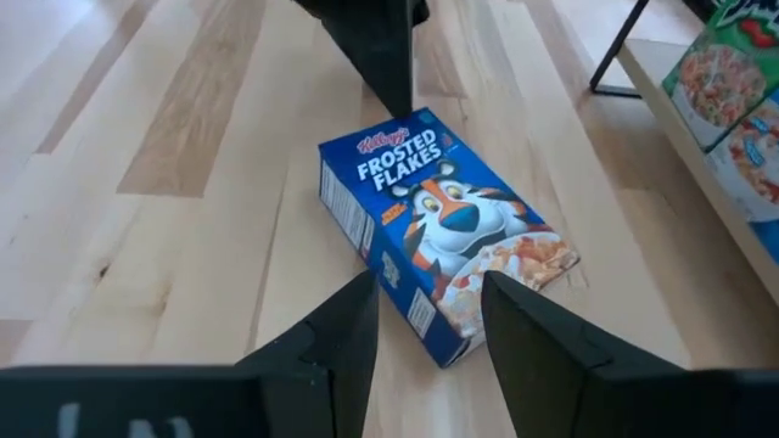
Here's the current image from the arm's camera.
Prompt: Operator check: the box @ 721,80 left or right of TCP?
A: right
B: left
Response: A

Prompt: Would the jaws have to travel up or down in the wrist-cam image to be aimed directly at the box @ 721,80?
A: up
B: down
Response: A

Prompt: Along the approach axis only, how far from the fingertips to the box @ 721,80?
A: 300 mm
B: 144 mm
Response: B

